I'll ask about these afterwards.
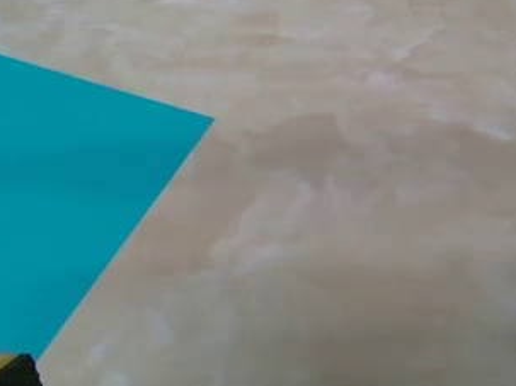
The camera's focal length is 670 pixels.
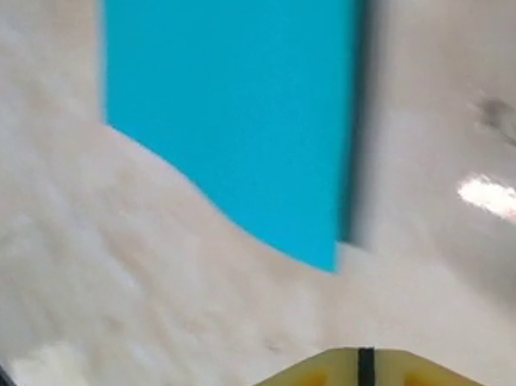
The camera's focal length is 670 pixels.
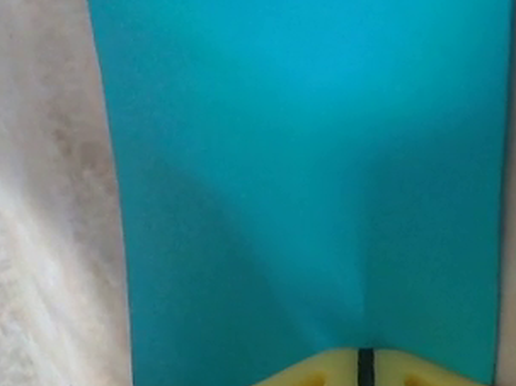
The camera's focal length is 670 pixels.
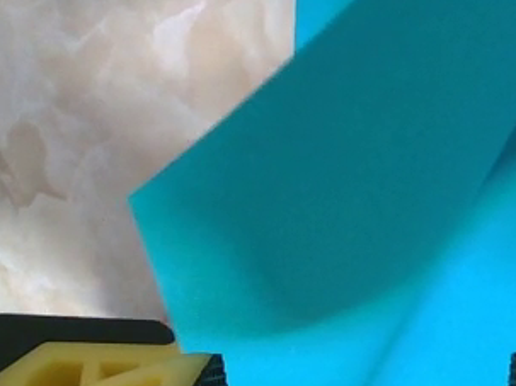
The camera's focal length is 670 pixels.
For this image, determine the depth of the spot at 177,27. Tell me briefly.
Close to 6.1 inches.

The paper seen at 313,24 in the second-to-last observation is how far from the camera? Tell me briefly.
I'd estimate 3.2 inches.

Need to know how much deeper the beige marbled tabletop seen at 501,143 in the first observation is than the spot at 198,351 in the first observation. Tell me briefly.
The gap is 1.4 inches.

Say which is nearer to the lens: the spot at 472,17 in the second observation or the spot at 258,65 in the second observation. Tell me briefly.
Looks like the spot at 472,17 in the second observation.

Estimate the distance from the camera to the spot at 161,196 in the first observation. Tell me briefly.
About 9.4 inches.

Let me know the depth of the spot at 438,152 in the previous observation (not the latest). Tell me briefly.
2.8 inches or so.

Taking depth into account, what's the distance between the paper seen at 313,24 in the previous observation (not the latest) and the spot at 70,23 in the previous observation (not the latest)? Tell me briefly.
It's about 3.3 inches.

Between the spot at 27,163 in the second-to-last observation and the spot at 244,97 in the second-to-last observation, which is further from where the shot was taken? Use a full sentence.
My answer is the spot at 27,163 in the second-to-last observation.

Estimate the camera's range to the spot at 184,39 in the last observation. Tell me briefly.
Maybe 6.1 inches.

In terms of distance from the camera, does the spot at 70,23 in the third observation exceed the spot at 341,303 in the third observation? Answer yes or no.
yes

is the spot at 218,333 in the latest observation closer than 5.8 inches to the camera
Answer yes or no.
yes

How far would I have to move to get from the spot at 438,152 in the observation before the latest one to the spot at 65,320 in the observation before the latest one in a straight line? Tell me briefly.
roughly 6.9 inches

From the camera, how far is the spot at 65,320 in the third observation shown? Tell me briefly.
It's roughly 8.8 inches from the lens.

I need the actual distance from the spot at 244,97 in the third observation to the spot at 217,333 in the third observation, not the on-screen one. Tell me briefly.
My estimate is 2.1 inches.

